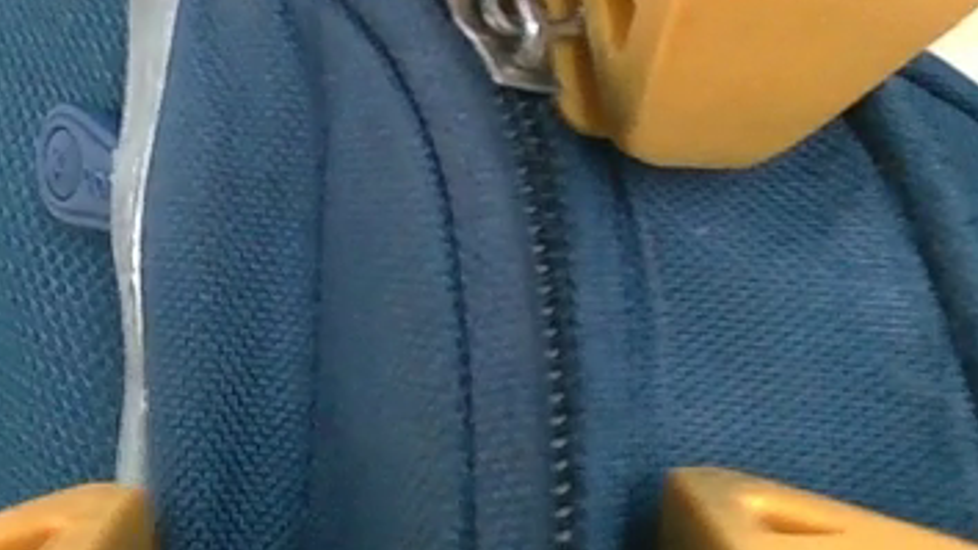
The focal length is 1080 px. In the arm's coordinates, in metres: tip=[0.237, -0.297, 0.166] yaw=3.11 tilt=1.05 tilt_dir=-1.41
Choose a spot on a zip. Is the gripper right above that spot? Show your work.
Zip: pixel (562, 388)
Spot straight below the gripper: (395, 521)
Gap right in the image ≈ 0.017 m
Gap up in the image ≈ 0.008 m
Image right, in the arm's axes = (cos(yaw), sin(yaw)) = (cos(3.11), sin(3.11)) = (-1.000, 0.032)
Image up, in the arm's axes = (-sin(yaw), cos(yaw)) = (-0.032, -1.000)
Move = gap right * image right + gap up * image up = 0.017 * (-1.000, 0.032) + 0.008 * (-0.032, -1.000) = (-0.017, -0.007) m
Target = tip + move = (0.237, -0.297) + (-0.017, -0.007) = (0.220, -0.304) m
Length of the move = sqrt((-0.017)^2 + (-0.007)^2) = 0.018 m
Lined up (within 0.02 m)? 0.018 < 0.02, so yes
